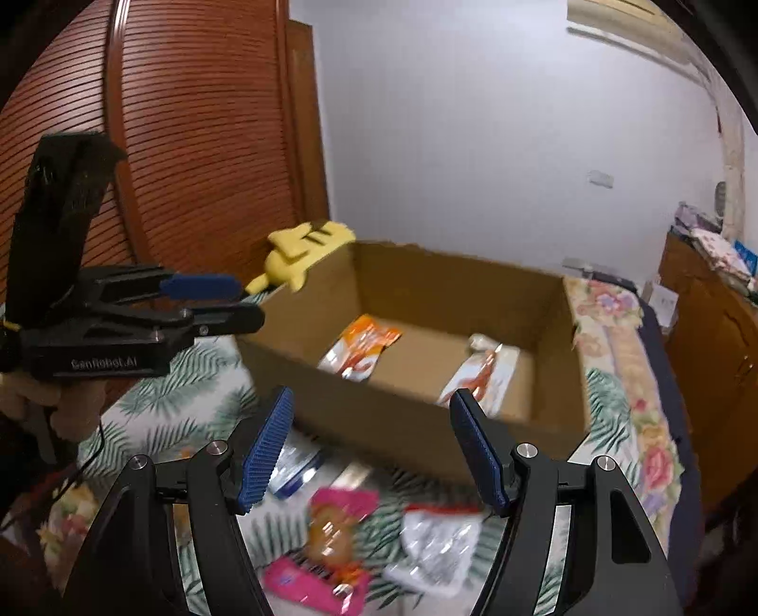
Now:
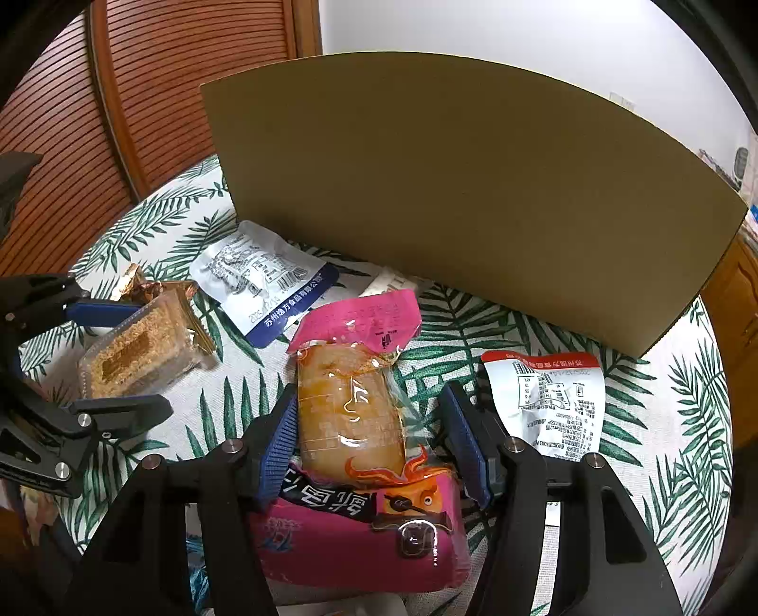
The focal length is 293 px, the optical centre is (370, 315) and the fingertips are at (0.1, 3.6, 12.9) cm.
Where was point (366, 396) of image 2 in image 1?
[337, 531]
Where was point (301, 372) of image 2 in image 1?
[312, 519]
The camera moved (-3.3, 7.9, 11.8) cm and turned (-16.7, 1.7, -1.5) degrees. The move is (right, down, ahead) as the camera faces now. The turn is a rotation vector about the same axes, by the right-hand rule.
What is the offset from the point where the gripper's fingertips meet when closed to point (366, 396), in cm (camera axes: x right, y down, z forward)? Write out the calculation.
In image 1: (337, 531)
Lens distortion: too large to triangulate
Estimated depth ~ 10.0 cm
Right of the camera = (x - centre x) * depth / focal length = (366 - 370) * 10.0 / 293 = -0.1 cm
Down from the camera = (y - centre y) * depth / focal length = (396 - 315) * 10.0 / 293 = 2.8 cm
From the fingertips = (right, down, depth) - fingertips = (-0.1, 2.8, 10.0) - (0.1, 3.6, 12.9) = (-0.2, -0.8, -2.9) cm
Would the fingertips close on that exact spot? maybe
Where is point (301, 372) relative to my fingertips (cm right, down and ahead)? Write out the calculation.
In image 1: (312, 519)
Lens distortion: too large to triangulate
Estimated depth ~ 11.2 cm
Right of the camera ~ -2.8 cm
Down from the camera ~ 2.3 cm
From the fingertips = (right, down, depth) - fingertips = (-2.8, 2.3, 11.2) - (0.1, 3.6, 12.9) = (-2.9, -1.3, -1.7) cm
Would the fingertips close on that exact spot? maybe
